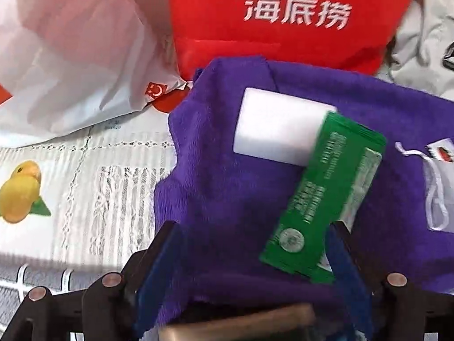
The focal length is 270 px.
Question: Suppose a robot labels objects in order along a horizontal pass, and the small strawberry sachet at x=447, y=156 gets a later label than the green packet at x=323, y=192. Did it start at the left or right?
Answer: left

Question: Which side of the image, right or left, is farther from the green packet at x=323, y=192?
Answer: left

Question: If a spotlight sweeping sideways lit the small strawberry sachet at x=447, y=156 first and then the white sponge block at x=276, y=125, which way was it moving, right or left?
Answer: left

